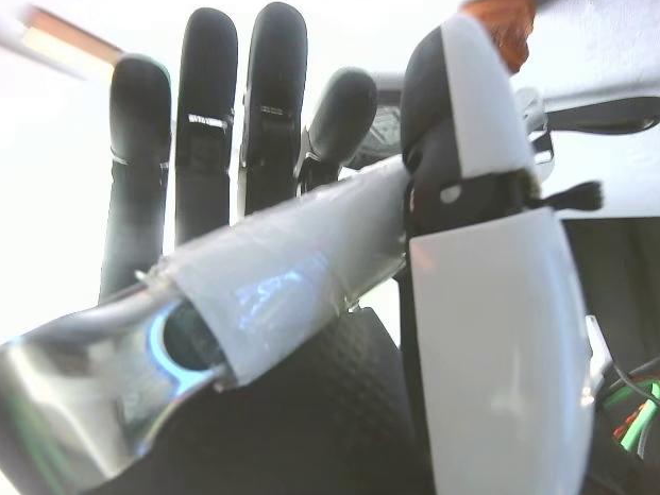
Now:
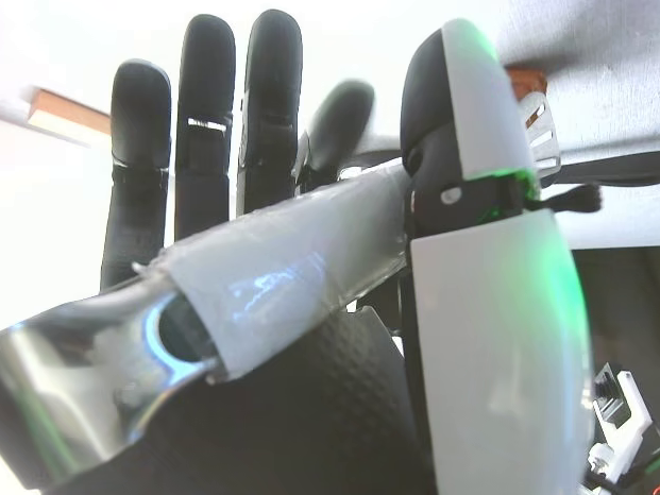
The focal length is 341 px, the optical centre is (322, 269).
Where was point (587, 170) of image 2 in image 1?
[571, 116]
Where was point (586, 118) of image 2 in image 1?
[571, 60]
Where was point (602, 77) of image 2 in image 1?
[585, 11]
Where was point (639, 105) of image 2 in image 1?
[622, 46]
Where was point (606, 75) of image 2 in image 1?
[589, 10]
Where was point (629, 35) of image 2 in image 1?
out of view
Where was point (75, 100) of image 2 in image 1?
[73, 23]
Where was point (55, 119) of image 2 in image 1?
[53, 41]
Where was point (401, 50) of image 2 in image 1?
out of view
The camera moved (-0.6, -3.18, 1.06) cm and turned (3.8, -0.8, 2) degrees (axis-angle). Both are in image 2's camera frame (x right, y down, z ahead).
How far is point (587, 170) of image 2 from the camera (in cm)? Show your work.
In image 1: (571, 116)
Lens distortion: too large to triangulate
Depth ≈ 22.6 cm
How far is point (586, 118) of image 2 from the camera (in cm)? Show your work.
In image 1: (571, 60)
Lens distortion: too large to triangulate
Depth ≈ 19.8 cm
